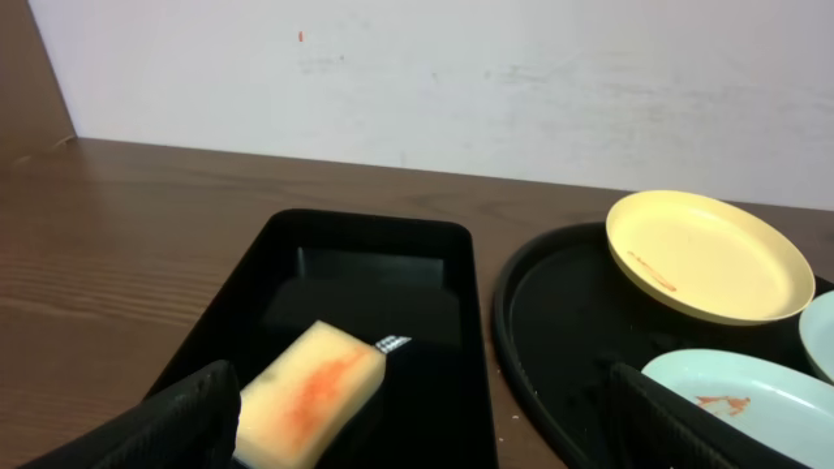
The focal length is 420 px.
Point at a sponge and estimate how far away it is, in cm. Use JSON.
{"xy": [313, 390], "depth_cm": 24.6}
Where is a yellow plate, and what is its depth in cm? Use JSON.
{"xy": [705, 254], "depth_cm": 42.3}
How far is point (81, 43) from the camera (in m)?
0.555
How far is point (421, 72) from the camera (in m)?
0.522
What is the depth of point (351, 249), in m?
0.418
